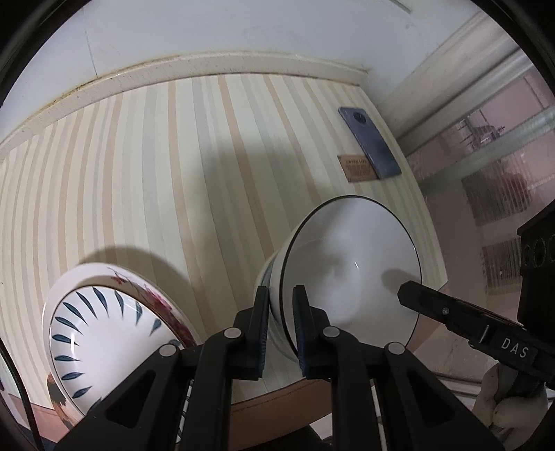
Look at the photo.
Check whether the distance from the camera to point x=313, y=102 exceeds 19 inches. (yes/no) no
I need to know: is point x=240, y=78 over 8 inches from the camera? (yes/no) yes
Of the striped bench @ x=180, y=167 and the smooth phone @ x=369, y=141, which lies nearer to the camera? Answer in a sentence. Of the striped bench @ x=180, y=167 and the smooth phone @ x=369, y=141, the camera is closer to the striped bench.
Let me know the depth of the glossy white bowl @ x=350, y=274. No need to be exact. Answer in a sentence. From the viewpoint of this photo, the glossy white bowl @ x=350, y=274 is 6 inches away.
Let me know the depth of point x=421, y=324. No need to be exact. Tell me briefly. Point x=421, y=324 appears at a camera distance of 11 inches.
Give the 3D distance separating the smooth phone @ x=369, y=141 and the striped bench @ x=180, y=167. No need to be exact. Answer in a sentence. A string stretched from the smooth phone @ x=369, y=141 to the striped bench @ x=180, y=167 would measure 12 inches.
Identify the one closer to the camera: point x=370, y=320 or point x=136, y=82. Answer in a sentence. Measured from the camera, the closer of point x=370, y=320 and point x=136, y=82 is point x=370, y=320.
